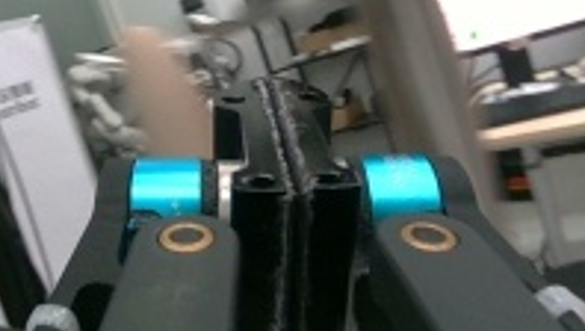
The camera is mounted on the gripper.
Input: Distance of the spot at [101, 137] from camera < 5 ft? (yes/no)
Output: no
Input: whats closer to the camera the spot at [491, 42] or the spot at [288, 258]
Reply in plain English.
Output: The spot at [288, 258] is closer to the camera.
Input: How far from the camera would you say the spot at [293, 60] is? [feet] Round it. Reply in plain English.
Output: 11 ft or so.
